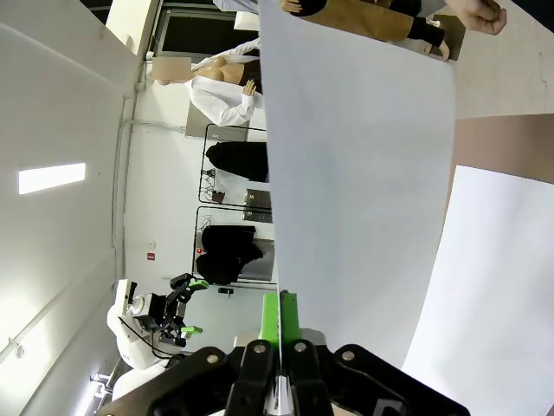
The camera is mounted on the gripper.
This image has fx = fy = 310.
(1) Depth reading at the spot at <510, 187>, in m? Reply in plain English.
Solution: Looks like 0.23 m.
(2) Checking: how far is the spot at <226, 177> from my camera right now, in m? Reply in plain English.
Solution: Around 4.27 m.
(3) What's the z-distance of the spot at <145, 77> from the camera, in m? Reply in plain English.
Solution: Roughly 3.90 m.
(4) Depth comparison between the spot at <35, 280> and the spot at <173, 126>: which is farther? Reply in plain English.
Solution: The spot at <173, 126>.
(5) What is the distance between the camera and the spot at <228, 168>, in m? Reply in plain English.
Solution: Maybe 3.91 m.
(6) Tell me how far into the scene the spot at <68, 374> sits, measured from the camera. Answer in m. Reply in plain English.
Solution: I'd estimate 2.59 m.
